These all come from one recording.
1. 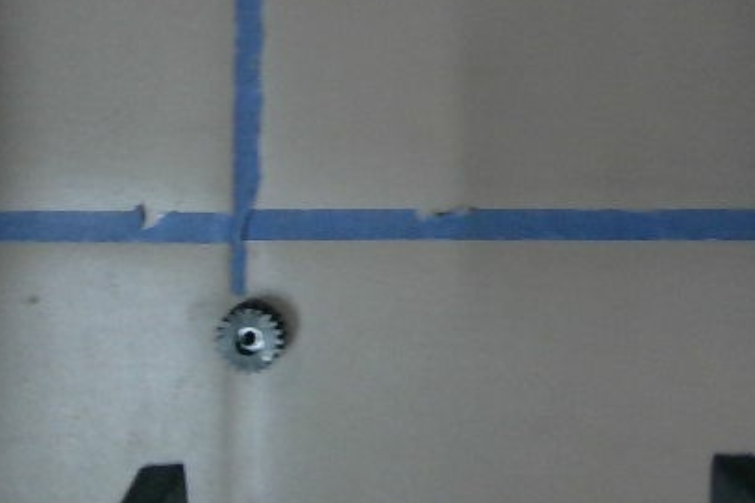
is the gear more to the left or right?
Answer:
Left.
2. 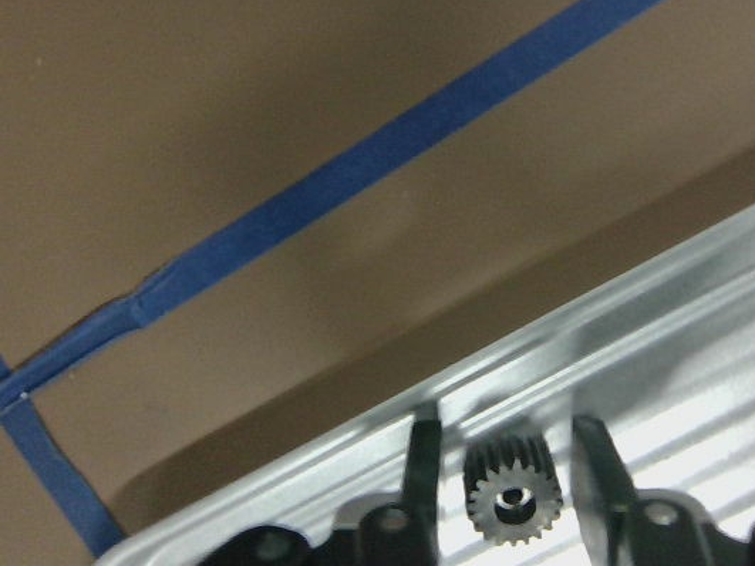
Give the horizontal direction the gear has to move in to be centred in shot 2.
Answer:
Left.
